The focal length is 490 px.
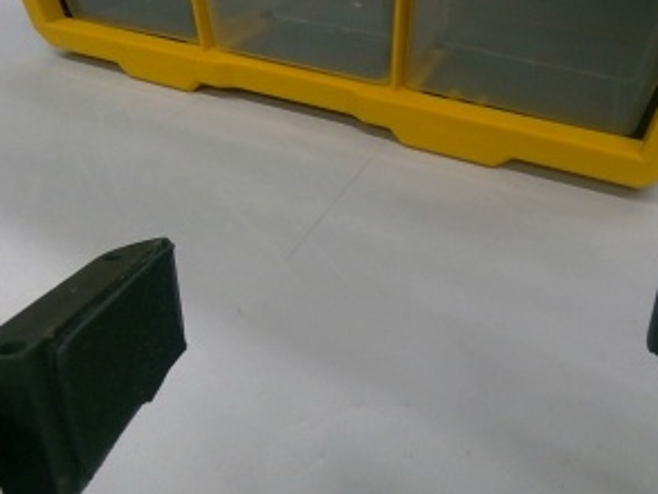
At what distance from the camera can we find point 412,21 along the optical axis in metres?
0.220

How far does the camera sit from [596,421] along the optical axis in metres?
0.139

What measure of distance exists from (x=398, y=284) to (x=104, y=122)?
19.8 cm

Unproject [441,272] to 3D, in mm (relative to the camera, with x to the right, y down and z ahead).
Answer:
(44, 10, 185)

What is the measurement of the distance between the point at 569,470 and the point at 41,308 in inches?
5.22

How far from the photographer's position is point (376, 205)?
217 millimetres

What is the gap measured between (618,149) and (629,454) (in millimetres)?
128

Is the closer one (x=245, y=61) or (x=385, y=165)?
(x=385, y=165)

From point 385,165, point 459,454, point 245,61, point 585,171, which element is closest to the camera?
point 459,454

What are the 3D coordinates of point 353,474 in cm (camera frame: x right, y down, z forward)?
(0.7, 6.2, 13.3)

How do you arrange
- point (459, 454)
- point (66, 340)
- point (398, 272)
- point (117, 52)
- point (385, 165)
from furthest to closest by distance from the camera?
point (117, 52), point (385, 165), point (398, 272), point (459, 454), point (66, 340)

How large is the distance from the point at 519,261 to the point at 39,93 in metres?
0.294

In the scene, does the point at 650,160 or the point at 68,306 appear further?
the point at 650,160

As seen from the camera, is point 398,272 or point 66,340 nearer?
point 66,340

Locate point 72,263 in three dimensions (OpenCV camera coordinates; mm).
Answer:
(-99, 7, 199)

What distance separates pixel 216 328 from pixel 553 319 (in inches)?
4.64

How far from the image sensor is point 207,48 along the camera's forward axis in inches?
11.23

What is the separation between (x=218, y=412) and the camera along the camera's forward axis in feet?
0.491

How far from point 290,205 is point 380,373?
9.3cm

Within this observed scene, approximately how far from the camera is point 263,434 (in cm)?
14.4

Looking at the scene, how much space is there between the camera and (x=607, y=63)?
19.0cm

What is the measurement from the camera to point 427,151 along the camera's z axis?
9.68 inches

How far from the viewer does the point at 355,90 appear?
0.809ft
